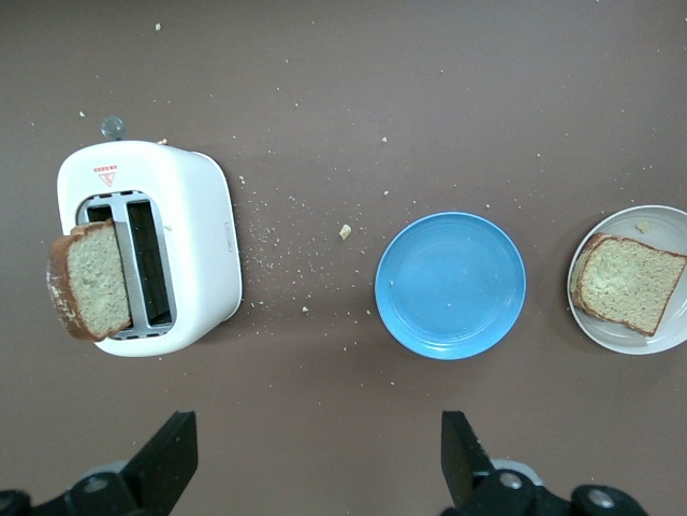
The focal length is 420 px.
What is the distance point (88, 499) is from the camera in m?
0.097

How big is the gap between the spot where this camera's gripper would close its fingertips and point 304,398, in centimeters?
45.8

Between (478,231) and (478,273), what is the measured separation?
0.187 feet

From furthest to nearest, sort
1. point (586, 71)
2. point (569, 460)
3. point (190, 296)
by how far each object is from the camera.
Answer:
1. point (569, 460)
2. point (586, 71)
3. point (190, 296)

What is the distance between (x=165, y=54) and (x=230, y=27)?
0.304ft

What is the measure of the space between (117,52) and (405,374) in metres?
0.584

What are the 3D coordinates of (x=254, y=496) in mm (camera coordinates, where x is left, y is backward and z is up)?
(139, -624, -352)

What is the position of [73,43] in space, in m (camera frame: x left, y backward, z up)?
(0.362, -0.545, 0.289)

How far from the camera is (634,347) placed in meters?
0.557

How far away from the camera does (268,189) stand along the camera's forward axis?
56.1 cm

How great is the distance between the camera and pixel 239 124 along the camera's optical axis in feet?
1.808

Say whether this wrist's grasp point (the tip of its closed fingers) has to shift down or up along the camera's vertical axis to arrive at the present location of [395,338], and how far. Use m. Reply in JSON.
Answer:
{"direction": "down", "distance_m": 0.043}

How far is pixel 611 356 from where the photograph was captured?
57.5cm

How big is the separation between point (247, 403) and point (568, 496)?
48.6cm

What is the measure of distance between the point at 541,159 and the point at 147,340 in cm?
52.2

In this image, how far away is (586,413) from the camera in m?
0.587

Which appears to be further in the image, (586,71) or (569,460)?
(569,460)

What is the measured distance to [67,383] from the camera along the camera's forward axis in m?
0.611

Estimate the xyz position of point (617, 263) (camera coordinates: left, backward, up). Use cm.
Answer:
(-34.6, -52.7, -0.2)

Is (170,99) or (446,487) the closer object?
(170,99)

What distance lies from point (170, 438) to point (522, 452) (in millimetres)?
604

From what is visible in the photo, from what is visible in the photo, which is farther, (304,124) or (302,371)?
(302,371)

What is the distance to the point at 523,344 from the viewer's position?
22.73 inches

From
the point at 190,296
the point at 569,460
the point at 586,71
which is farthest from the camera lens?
the point at 569,460

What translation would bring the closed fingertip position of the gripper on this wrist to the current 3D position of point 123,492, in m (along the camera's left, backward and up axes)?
(0.044, 0.064, 0.006)

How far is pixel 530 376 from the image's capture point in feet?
1.913

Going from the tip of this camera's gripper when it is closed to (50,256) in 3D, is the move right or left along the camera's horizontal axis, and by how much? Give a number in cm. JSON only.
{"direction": "left", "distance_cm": 24.1}
